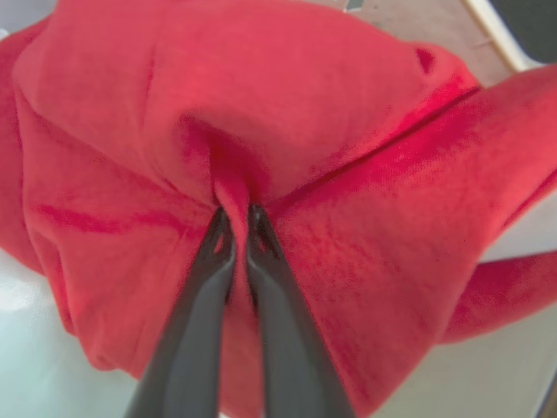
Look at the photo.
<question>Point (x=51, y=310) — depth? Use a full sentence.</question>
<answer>From the lens, point (x=51, y=310) is about 124mm away.</answer>
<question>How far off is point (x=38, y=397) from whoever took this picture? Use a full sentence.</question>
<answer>From the look of it, point (x=38, y=397) is 118mm from the camera.</answer>
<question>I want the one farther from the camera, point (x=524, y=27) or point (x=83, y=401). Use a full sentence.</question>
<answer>Between point (x=83, y=401) and point (x=524, y=27), the one that lies farther from the camera is point (x=524, y=27).</answer>
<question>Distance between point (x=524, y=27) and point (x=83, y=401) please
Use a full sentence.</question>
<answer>A string stretched from point (x=524, y=27) to point (x=83, y=401) would measure 359mm.</answer>
